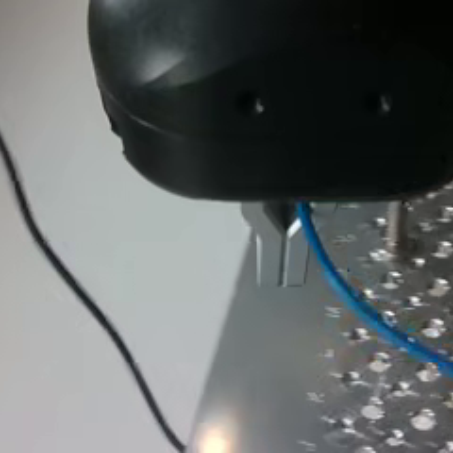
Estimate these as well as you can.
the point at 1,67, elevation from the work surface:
0 cm
